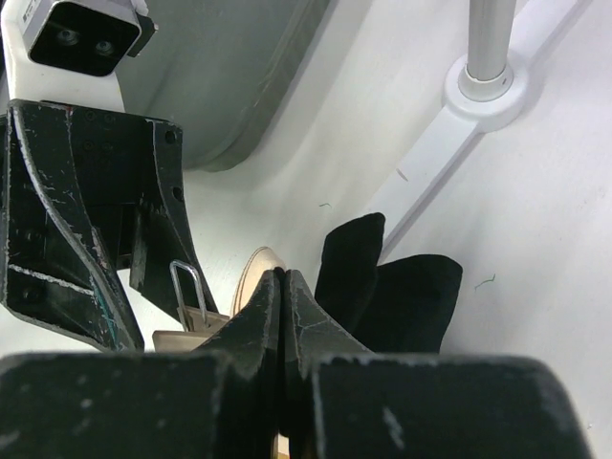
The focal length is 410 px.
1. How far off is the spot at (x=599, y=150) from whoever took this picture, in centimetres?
29.5 cm
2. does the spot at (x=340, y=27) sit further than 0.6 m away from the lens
no
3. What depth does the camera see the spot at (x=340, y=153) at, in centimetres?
35.5 cm
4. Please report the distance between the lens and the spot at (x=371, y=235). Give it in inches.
12.0 in
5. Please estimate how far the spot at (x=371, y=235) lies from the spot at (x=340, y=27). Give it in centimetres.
20.3 cm
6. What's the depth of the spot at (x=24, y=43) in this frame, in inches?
7.2 in
